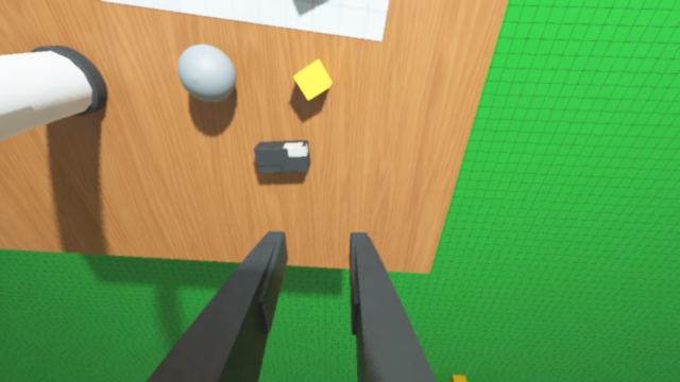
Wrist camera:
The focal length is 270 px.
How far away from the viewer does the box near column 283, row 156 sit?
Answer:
Maybe 40.0 cm.
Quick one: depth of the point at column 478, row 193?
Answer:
Roughly 118.4 cm.
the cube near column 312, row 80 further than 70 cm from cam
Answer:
No
